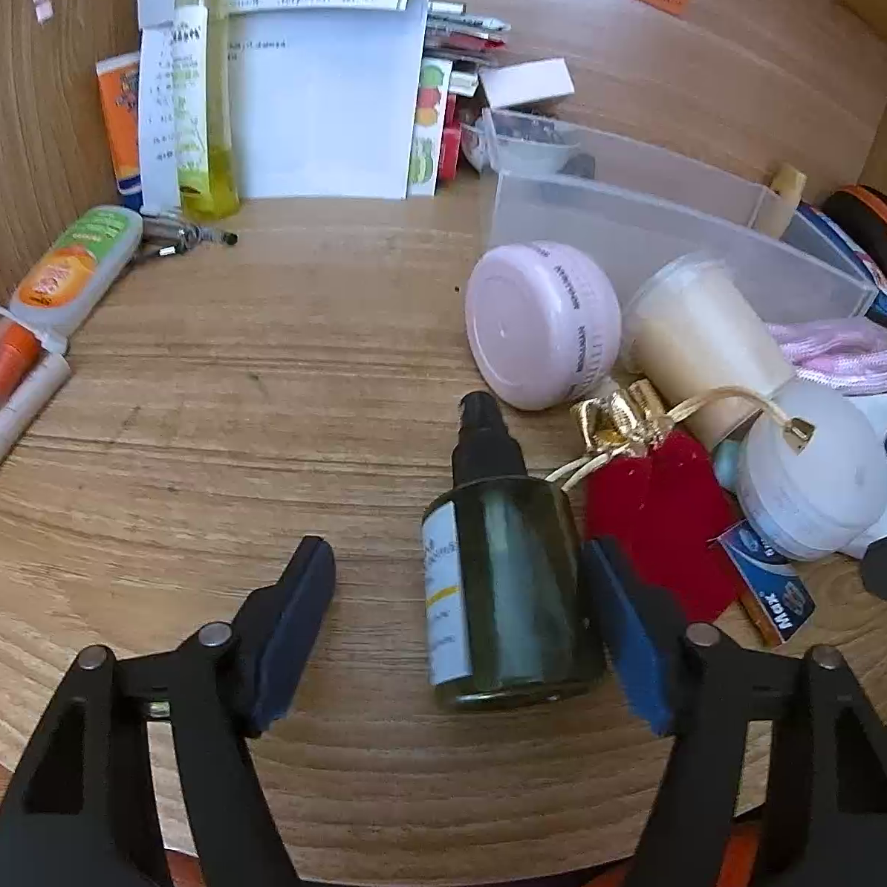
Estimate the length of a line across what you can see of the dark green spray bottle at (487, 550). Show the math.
Real span: about 3.8 cm
Edge pixels: (425, 562), (577, 534)
Span in the image = sqrt((577 - 425)^2 + (562 - 534)^2) = 155 px
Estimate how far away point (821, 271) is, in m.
0.191
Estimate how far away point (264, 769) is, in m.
0.086
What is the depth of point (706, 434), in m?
0.162
